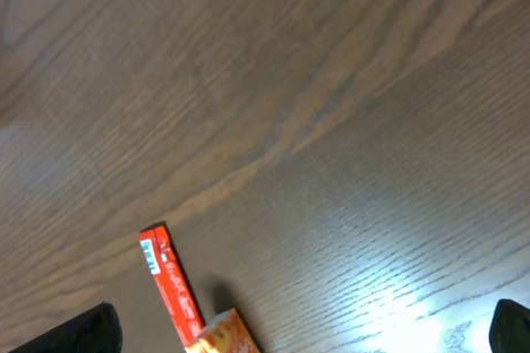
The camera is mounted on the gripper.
Which way is the red packet at 162,260, left or right of the gripper jaws?
a) left b) right
a
How much more must the gripper move forward for its fingers to be level with the red packet at 162,260?
a) 0.129 m b) 0.347 m c) 0.211 m
c
